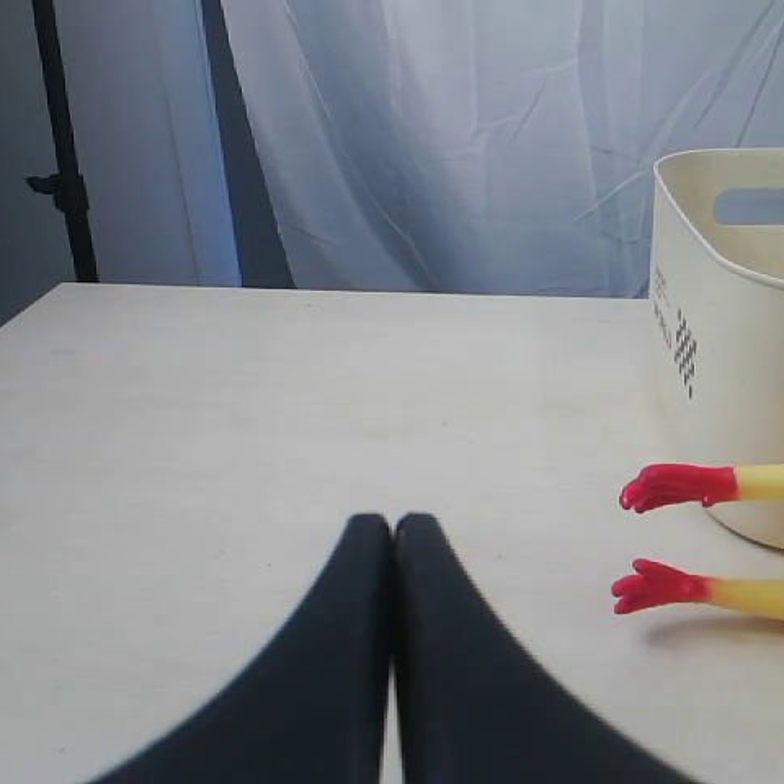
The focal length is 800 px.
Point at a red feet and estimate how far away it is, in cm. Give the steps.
Pixel: (673, 485)
Opposite edges: (676, 463), (680, 504)
Span in pixels = √((680 - 676)² + (504 - 463)²) = 41 px
Actual span ≈ 1.7 cm
Depth = focal length × actual span / span in pixels = 800 × 1.7 / 41 = 33.2 cm
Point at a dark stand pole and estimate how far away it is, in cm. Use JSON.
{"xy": [62, 147], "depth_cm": 78.9}
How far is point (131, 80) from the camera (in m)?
1.03
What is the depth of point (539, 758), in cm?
6.2
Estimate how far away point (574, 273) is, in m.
0.84
